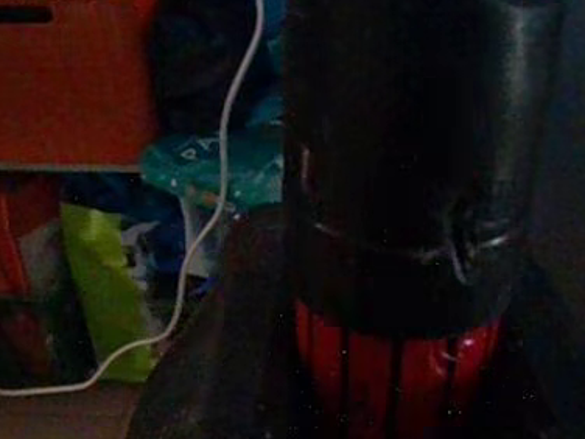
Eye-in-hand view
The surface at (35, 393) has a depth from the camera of 93 cm.
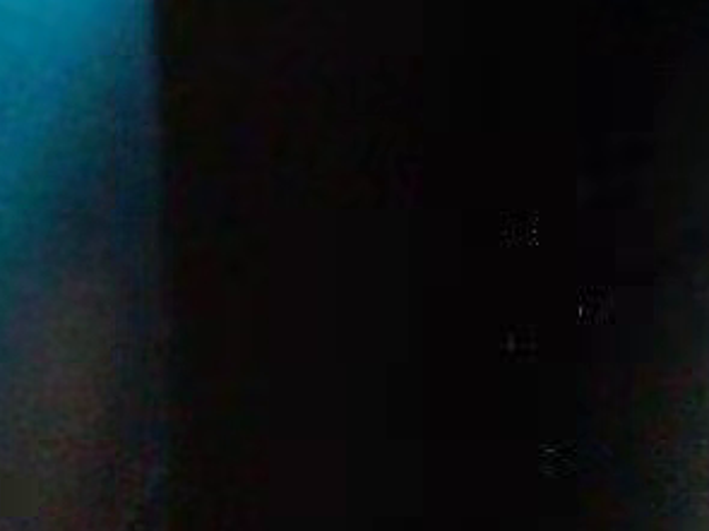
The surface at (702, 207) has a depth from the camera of 6 cm.
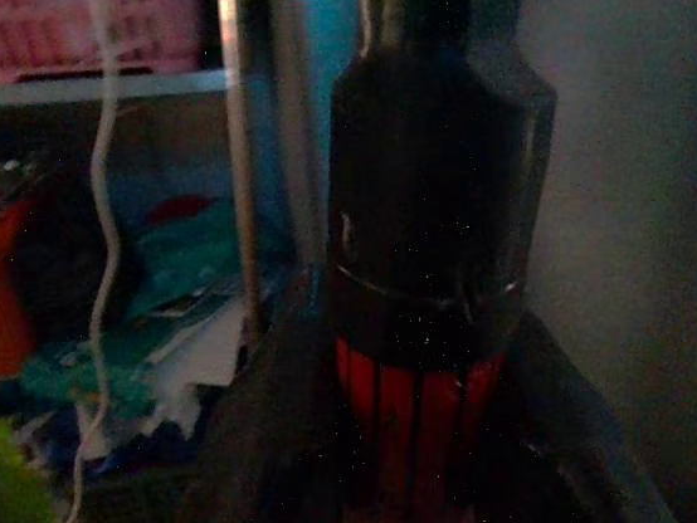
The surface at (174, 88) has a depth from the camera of 55 cm.
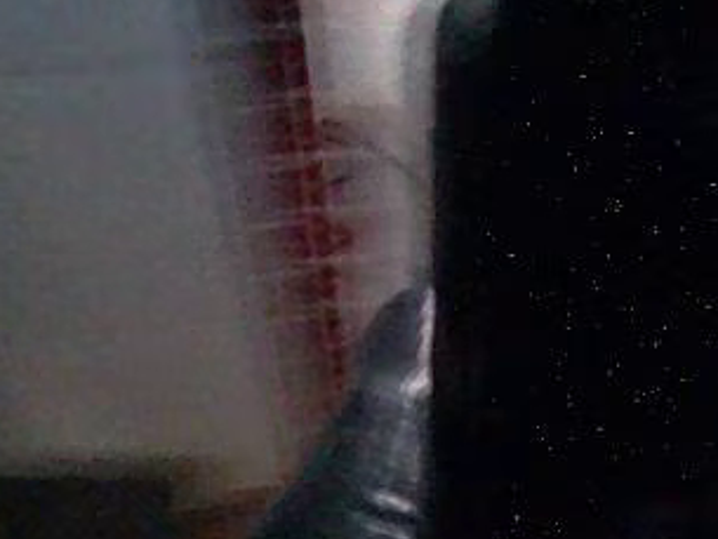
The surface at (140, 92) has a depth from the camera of 63 cm.
